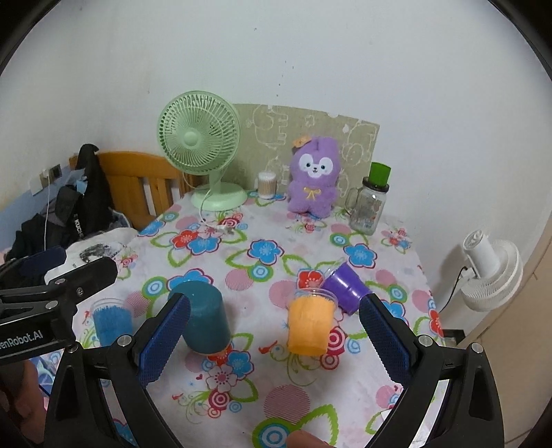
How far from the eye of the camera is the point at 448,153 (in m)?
0.462

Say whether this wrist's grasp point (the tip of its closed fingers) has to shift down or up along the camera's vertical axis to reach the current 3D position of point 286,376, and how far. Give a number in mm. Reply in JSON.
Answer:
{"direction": "down", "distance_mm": 152}

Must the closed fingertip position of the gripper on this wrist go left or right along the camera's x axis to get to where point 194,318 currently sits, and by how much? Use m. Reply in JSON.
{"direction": "left", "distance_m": 0.084}

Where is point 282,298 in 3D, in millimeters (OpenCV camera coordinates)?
(14, 107, 352)

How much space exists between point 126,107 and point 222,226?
703mm

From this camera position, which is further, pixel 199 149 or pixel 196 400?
pixel 199 149

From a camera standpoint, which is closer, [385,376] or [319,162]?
[385,376]

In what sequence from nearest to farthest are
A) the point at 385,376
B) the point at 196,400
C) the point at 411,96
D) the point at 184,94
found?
the point at 196,400 < the point at 385,376 < the point at 184,94 < the point at 411,96

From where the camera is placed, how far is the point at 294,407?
203mm

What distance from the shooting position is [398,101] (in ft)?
1.424

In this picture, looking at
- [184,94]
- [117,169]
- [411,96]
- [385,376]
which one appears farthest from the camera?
[117,169]

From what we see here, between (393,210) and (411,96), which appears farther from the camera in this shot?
(393,210)

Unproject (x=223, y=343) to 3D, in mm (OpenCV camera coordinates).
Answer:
(-67, 141, 247)

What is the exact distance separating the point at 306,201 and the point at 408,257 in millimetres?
312

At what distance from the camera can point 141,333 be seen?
6.9cm

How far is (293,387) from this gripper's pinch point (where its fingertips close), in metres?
0.191

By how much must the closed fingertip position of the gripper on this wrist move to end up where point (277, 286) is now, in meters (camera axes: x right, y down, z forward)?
(0.004, 0.054, 0.243)

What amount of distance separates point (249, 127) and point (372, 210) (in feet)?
1.404

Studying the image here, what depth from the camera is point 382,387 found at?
8.56 inches

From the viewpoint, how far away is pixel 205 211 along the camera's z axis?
57.0 cm

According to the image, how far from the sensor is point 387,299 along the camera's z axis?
0.357m

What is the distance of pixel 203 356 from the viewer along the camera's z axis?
253 mm

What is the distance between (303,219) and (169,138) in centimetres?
40.6

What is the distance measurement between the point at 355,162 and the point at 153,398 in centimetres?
70.7

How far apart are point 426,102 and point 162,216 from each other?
83.1 centimetres

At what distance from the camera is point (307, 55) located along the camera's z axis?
42.3 cm

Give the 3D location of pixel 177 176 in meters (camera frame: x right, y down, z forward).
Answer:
(-0.347, -0.214, 0.683)
